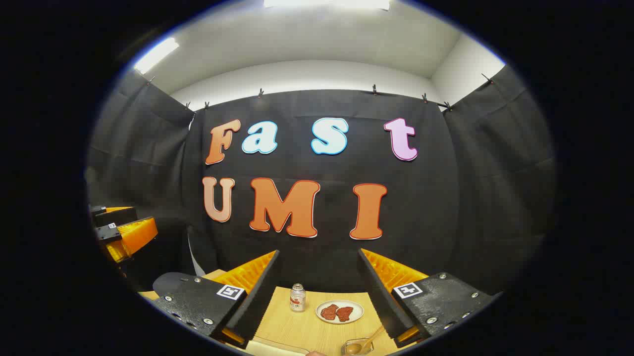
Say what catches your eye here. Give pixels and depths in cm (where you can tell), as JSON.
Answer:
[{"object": "cooker lid", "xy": [168, 284]}, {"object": "bottle", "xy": [297, 297], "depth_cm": 43.1}, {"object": "wooden spoon", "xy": [365, 342]}]

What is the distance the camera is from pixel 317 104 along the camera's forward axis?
84.5cm

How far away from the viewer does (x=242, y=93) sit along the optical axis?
92.3cm

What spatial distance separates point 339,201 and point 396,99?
0.838 meters

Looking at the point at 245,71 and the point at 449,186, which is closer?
the point at 449,186

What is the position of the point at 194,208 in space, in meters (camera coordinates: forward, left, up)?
(0.800, 0.816, -0.208)

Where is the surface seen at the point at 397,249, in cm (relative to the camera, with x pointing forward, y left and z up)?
(66.9, -41.1, -40.4)

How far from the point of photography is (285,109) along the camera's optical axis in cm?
85.5

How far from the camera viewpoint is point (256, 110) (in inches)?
34.24

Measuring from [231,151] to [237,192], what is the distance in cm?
29.3

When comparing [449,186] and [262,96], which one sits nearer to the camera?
[449,186]

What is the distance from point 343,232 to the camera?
72.0 centimetres

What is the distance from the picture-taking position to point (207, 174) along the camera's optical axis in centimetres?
83.8

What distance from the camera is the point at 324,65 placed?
3.234 ft

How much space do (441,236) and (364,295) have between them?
55.4 centimetres

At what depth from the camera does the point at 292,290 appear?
0.450 metres

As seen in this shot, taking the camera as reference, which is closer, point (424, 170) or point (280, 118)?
point (424, 170)

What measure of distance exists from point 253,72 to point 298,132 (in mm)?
877
